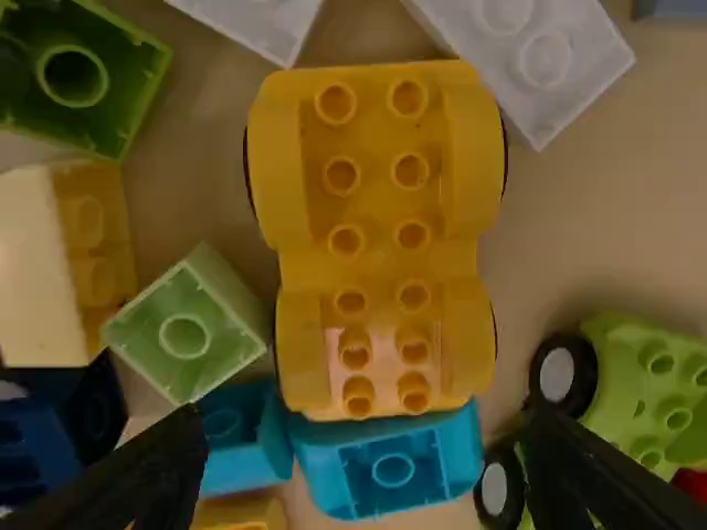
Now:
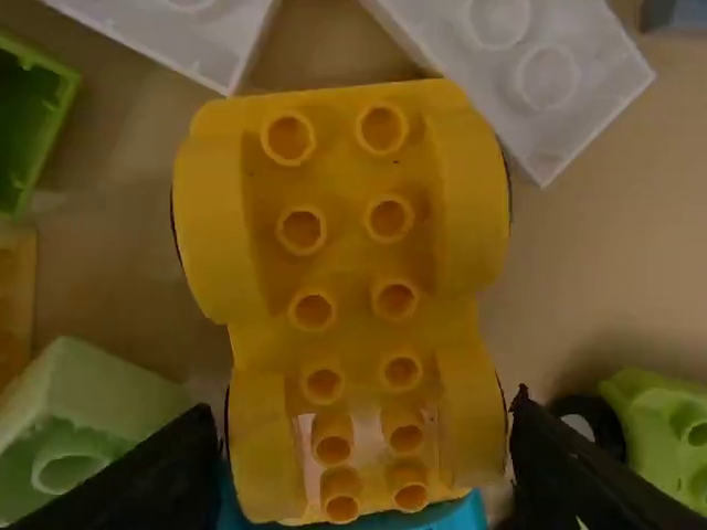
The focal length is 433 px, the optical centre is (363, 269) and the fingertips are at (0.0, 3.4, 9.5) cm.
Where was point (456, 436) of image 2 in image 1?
[455, 356]
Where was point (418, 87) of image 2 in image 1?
[438, 66]
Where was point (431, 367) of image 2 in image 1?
[438, 295]
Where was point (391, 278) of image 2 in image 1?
[409, 219]
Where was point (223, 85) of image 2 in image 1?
[283, 60]
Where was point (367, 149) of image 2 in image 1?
[395, 114]
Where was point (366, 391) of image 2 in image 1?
[385, 312]
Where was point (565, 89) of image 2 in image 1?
[560, 70]
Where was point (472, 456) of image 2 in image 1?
[467, 373]
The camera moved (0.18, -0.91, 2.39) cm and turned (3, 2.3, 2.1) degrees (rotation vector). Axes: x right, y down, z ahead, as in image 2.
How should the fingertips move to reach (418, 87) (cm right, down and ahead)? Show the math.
Same point in image 1: (438, 66)
Lens distortion: small
Without the rotation = (438, 66) rotated by (-3, -2.3, -2.1) degrees = (412, 92)
Shift in x = 412 - 418 = -6 px, too small to triangulate
Depth ~ 8.1 cm
Right of the camera = (x - centre x) * depth / focal length = (418 - 363) * 8.1 / 433 = 1.0 cm
Down from the camera = (y - centre y) * depth / focal length = (87 - 269) * 8.1 / 433 = -3.4 cm
Offset = (right, down, depth) - fingertips = (1.0, -3.4, 8.1) - (0.0, 3.4, 9.5) = (1.0, -6.8, -1.4) cm
Between the fingers? no
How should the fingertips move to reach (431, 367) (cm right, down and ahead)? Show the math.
Same point in image 1: (438, 295)
Lens distortion: small
Without the rotation = (438, 295) rotated by (-3, -2.3, -2.1) degrees = (422, 315)
Shift in y = 315 - 367 = -52 px
Pixels from centre = 315 - 269 = 46 px
Depth = (focal length * move down - pixels from centre * move ahead) / shift = (433 * (-0.91) - 46 * 2.39) / (-52) = (-394.03 - 109.94) / (-52) = -503.97 / (-52) = 9.7 cm
Right of the camera = (x - centre x) * depth / focal length = (431 - 363) * 9.7 / 433 = 1.5 cm
Down from the camera = (y - centre y) * depth / focal length = (367 - 269) * 9.7 / 433 = 2.2 cm
Offset = (right, down, depth) - fingertips = (1.5, 2.2, 9.7) - (0.0, 3.4, 9.5) = (1.5, -1.2, 0.2) cm
Between the fingers? maybe
